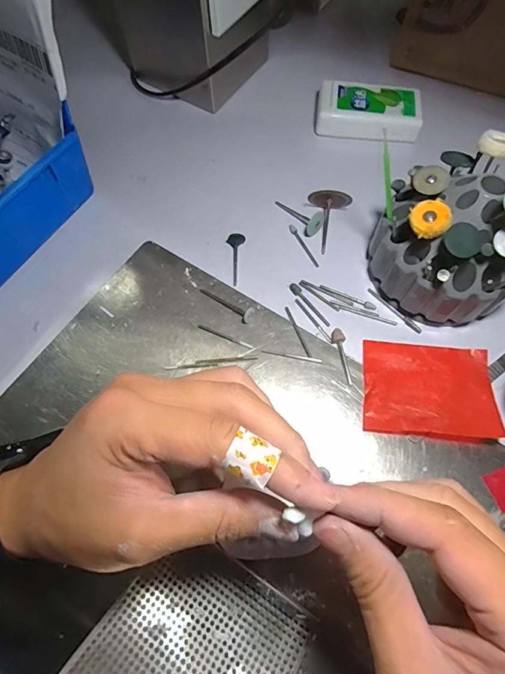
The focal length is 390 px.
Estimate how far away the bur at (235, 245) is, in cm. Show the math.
Edges: (242, 234), (233, 286)
Real size ≈ 4.1 cm
Size in pixels = √((242 − 233)² + (286 − 234)²) = 53 px
Depth = focal length × real size / size in pixels = 390 × 4.1 / 53 = 30.2 cm
